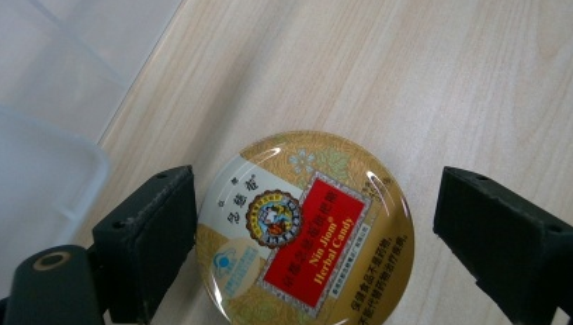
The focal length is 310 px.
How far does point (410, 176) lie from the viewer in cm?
12.7

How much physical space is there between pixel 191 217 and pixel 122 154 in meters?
0.056

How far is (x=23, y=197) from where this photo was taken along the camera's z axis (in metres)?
0.121

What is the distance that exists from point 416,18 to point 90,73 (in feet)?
0.484

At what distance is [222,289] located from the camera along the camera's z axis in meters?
0.095

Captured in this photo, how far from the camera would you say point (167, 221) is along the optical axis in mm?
75

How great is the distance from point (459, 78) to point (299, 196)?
95 mm

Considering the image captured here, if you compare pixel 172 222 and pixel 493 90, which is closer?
pixel 172 222

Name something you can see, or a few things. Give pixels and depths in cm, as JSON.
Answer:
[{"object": "round gold candy tin", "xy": [305, 232], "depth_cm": 9.8}]

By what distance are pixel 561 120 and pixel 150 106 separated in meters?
0.179

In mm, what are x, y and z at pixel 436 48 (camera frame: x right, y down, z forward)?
(68, -52, 138)

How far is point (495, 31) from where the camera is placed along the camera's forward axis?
14.0 centimetres

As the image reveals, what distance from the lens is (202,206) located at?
9.9 cm

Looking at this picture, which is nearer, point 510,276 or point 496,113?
point 510,276

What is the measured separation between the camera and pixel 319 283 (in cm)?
9.5

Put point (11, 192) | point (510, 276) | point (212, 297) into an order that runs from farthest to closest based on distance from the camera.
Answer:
point (11, 192) > point (212, 297) > point (510, 276)

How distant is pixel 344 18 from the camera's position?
0.139m

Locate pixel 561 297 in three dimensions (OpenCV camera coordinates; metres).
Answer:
(0.057, 0.028, 0.062)
